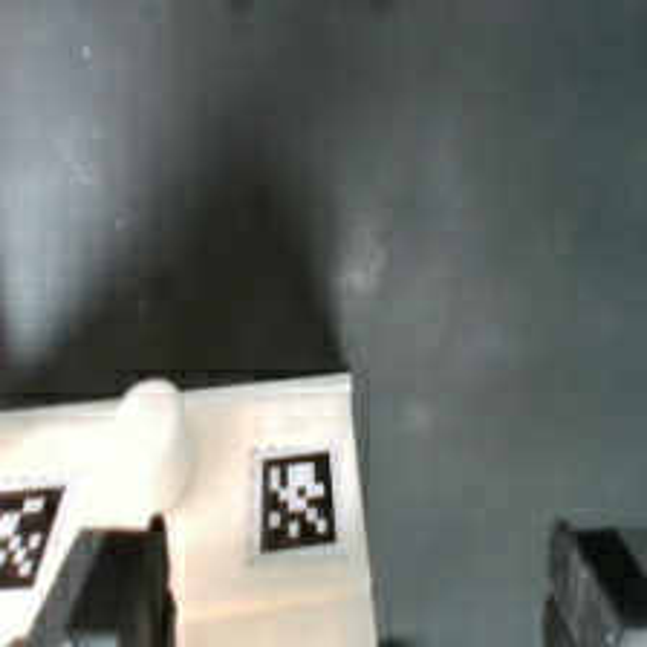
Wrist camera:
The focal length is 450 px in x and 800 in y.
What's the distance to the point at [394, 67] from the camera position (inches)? That's 4.9 in.
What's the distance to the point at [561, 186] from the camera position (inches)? That's 5.5 in.
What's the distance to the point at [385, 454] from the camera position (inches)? That's 6.6 in.
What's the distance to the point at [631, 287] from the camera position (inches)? That's 6.1 in.
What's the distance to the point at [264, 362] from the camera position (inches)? That's 5.9 in.
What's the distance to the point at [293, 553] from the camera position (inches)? That's 4.8 in.
